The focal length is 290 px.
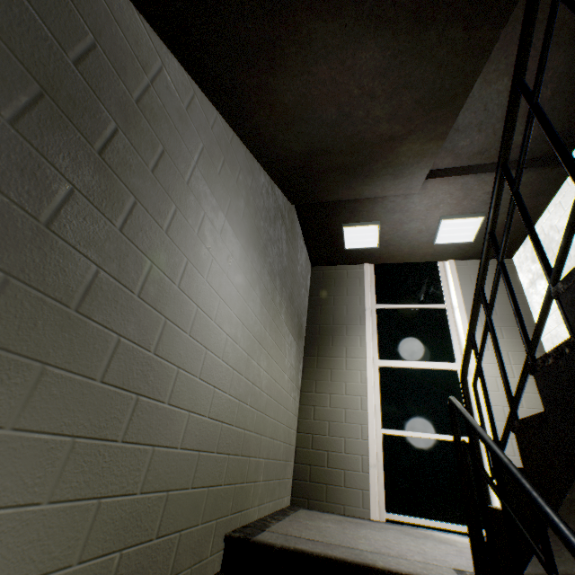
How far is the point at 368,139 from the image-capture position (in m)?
2.18

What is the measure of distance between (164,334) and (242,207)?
1211 mm

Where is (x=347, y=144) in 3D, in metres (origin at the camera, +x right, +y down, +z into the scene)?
(0.47, -1.12, 2.24)

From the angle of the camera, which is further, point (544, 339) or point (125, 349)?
point (544, 339)

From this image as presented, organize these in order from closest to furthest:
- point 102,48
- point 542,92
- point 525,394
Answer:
point 102,48, point 542,92, point 525,394

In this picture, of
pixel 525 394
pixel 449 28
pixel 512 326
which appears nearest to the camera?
pixel 449 28

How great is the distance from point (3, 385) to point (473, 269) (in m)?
5.01

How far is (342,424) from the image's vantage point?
3605 mm

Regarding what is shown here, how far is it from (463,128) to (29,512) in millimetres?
4025

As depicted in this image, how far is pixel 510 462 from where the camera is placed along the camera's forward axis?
1.22 m

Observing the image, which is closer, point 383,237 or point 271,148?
point 271,148

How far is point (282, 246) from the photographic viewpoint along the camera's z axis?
3236 mm

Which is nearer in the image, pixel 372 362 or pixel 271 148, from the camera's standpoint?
pixel 271 148

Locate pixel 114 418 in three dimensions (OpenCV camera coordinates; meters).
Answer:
(-0.62, 0.47, 1.03)

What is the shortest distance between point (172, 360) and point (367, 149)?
212 cm

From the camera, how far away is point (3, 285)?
0.72 metres

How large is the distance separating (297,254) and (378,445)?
2.63 meters

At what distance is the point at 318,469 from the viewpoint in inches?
134

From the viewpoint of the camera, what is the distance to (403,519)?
313 cm

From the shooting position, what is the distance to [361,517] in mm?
3098

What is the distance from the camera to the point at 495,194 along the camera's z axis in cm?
150

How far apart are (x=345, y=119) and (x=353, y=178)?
100 cm

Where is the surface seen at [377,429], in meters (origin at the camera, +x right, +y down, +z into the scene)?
(1.14, 1.80, 3.63)
